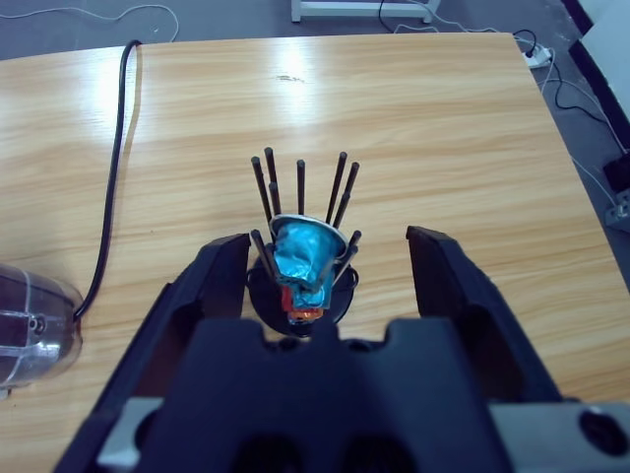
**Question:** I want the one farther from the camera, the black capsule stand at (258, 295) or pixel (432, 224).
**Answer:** pixel (432, 224)

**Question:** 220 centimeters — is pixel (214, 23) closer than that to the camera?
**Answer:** yes

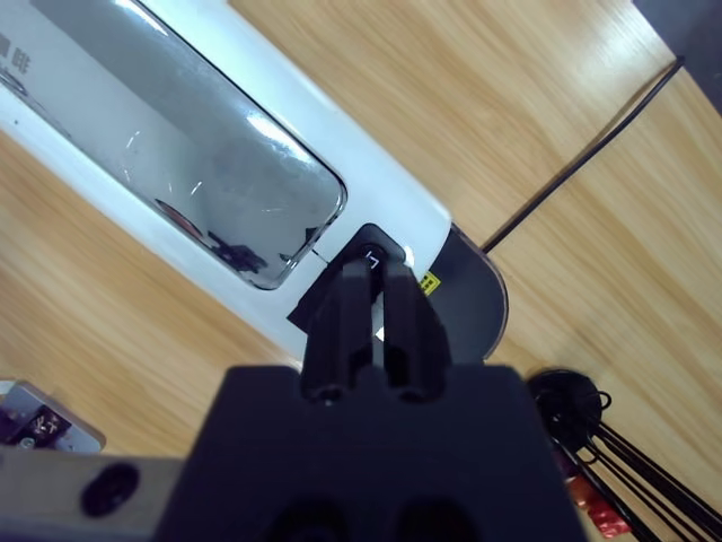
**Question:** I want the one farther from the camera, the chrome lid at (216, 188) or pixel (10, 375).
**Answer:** pixel (10, 375)

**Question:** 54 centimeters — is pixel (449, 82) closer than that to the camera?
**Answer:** yes

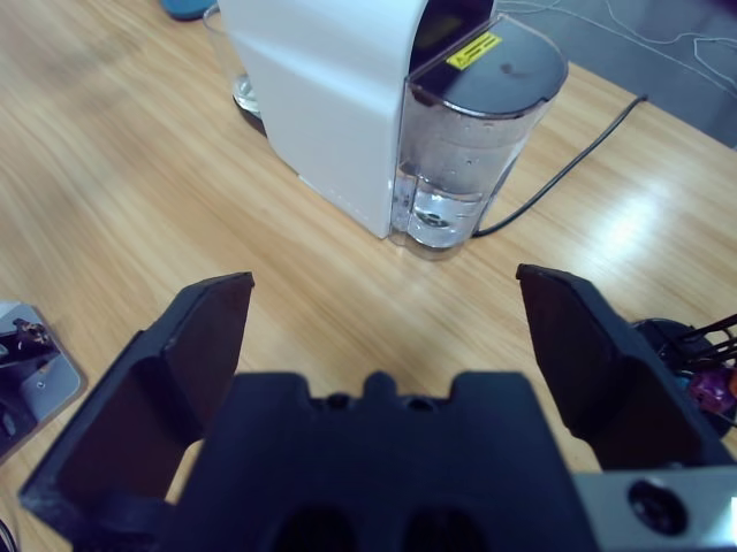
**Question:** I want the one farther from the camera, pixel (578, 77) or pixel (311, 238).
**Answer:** pixel (578, 77)

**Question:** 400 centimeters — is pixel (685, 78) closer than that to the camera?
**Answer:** yes

